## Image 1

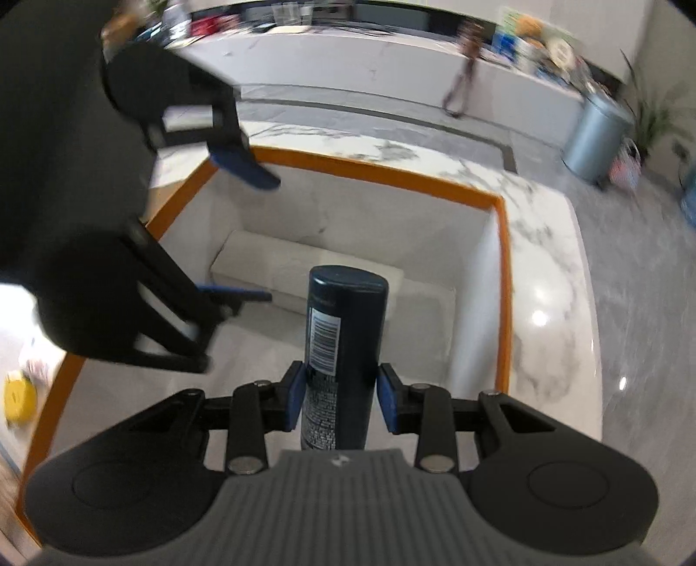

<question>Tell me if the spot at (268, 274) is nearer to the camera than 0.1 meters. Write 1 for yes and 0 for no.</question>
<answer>0</answer>
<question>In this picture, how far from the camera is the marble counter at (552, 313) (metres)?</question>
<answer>0.296 meters.</answer>
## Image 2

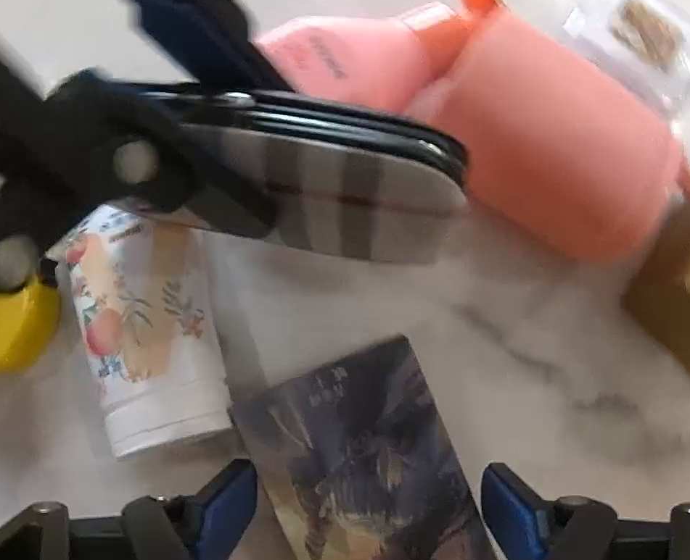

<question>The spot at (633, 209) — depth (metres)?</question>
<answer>0.148 meters.</answer>
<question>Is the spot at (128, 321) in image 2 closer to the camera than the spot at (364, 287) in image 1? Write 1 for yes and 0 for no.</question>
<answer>0</answer>
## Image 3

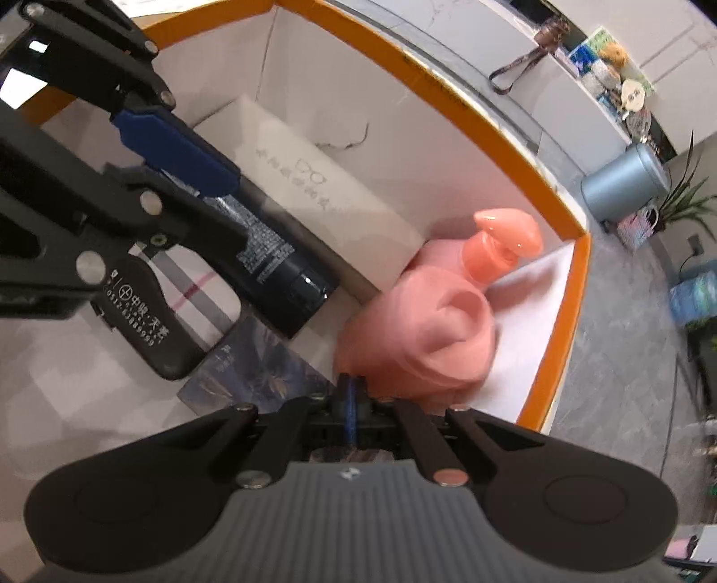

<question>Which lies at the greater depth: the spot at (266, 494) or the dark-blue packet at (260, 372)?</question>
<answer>The dark-blue packet at (260, 372).</answer>
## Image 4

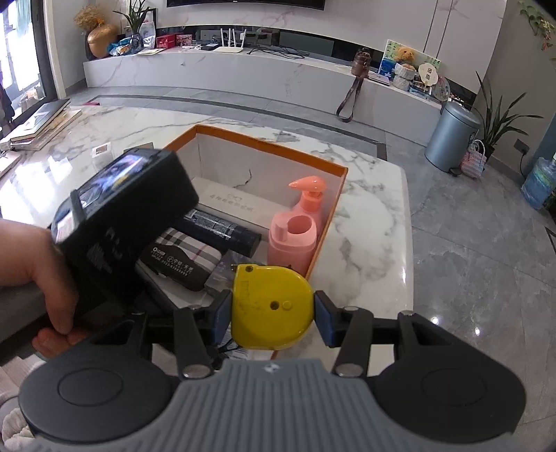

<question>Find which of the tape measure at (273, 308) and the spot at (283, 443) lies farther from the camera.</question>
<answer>The tape measure at (273, 308).</answer>
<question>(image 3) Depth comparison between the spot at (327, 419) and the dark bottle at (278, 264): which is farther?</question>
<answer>The dark bottle at (278, 264).</answer>
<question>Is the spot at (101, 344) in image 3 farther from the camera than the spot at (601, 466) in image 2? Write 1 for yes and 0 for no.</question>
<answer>0</answer>
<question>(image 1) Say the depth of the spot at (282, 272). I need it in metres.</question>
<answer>0.278 meters.</answer>
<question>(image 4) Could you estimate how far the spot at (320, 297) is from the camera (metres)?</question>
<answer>0.113 meters.</answer>
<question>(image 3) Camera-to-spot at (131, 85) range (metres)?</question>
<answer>0.071 meters.</answer>
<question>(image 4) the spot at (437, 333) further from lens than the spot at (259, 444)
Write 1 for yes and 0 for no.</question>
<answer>1</answer>
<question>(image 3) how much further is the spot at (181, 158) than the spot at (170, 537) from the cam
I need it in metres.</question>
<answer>0.063 meters.</answer>
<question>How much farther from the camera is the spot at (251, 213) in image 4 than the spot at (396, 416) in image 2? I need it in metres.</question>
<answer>0.198 meters.</answer>
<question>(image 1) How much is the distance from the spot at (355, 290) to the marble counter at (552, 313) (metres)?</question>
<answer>0.295 meters.</answer>
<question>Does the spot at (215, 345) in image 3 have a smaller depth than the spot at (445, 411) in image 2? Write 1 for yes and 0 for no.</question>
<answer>1</answer>
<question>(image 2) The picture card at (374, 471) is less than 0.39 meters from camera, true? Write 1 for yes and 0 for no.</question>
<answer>1</answer>
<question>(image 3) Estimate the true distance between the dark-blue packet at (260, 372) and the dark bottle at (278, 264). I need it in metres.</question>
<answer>0.057 meters.</answer>
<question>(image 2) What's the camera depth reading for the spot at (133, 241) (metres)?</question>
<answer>0.170 meters.</answer>
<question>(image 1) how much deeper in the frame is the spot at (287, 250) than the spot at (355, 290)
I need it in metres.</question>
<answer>0.184 meters.</answer>
